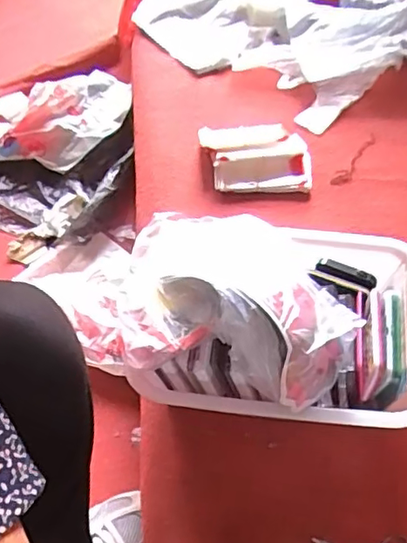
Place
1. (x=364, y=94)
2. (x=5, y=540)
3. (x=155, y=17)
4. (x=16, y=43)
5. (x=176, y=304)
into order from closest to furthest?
(x=5, y=540), (x=176, y=304), (x=364, y=94), (x=155, y=17), (x=16, y=43)

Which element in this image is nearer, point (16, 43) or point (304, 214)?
point (304, 214)

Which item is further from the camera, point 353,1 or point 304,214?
point 353,1

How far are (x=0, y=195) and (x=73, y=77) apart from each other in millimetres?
252

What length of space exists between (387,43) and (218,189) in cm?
34.8

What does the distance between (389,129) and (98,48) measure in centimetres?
70.6

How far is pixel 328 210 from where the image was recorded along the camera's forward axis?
29.10 inches

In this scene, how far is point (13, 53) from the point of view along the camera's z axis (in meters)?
1.305

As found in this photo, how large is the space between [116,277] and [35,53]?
2.259 ft

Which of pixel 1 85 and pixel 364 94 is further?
pixel 1 85

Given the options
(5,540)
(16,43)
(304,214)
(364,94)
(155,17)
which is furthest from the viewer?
(16,43)

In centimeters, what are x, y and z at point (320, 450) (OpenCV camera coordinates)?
(11.5, 17.5, 53.0)

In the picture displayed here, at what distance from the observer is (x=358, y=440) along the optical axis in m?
0.533

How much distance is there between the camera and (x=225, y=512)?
0.507 metres

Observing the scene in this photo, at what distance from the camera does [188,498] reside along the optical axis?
0.517 m

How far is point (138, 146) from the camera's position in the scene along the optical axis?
84.7 cm

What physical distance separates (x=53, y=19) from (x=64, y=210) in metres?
0.646

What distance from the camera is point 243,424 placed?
54.9cm

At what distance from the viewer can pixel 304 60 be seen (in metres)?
0.895

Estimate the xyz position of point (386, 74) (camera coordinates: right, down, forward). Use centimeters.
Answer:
(27.7, -29.4, 87.6)

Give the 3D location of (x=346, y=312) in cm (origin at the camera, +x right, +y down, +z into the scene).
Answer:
(12.7, 3.7, 49.3)

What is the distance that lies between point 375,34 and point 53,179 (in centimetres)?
57.9

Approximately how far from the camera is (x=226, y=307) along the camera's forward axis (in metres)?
0.461
